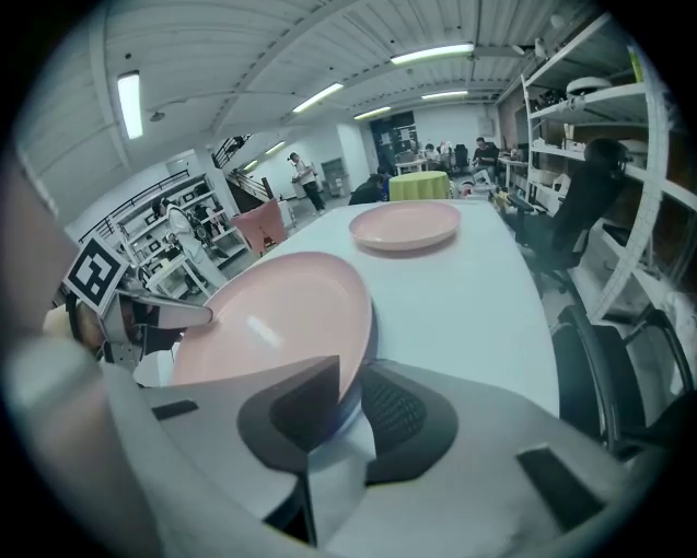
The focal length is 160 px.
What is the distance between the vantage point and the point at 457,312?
17.0 cm

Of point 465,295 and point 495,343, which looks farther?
point 465,295

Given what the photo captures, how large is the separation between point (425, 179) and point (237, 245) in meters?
3.86

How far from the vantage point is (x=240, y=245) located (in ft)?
10.93

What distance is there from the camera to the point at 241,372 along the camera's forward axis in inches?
6.28

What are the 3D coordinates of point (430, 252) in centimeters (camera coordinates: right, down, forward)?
(14.5, -4.7, 27.1)

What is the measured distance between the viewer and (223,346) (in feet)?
0.62

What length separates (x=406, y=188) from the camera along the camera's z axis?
4.545ft

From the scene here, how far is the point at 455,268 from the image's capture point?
0.23 metres

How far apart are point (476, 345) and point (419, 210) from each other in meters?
0.38

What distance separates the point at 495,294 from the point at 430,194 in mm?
1511

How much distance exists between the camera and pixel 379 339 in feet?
0.57

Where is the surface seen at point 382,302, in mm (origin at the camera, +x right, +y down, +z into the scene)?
(45, 31, 214)

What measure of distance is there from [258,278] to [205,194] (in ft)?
12.44

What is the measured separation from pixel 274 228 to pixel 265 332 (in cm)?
221.8

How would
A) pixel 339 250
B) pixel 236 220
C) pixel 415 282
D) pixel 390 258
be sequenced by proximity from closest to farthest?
pixel 415 282, pixel 390 258, pixel 339 250, pixel 236 220

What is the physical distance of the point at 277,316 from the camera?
16.4cm

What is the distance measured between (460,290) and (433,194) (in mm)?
1518

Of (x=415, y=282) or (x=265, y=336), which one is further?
(x=415, y=282)

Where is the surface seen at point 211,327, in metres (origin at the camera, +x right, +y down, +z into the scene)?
(-0.209, 0.076, 0.207)

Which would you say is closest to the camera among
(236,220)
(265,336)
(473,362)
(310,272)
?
(473,362)

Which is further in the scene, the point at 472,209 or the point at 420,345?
the point at 472,209

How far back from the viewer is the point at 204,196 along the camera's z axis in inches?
92.90
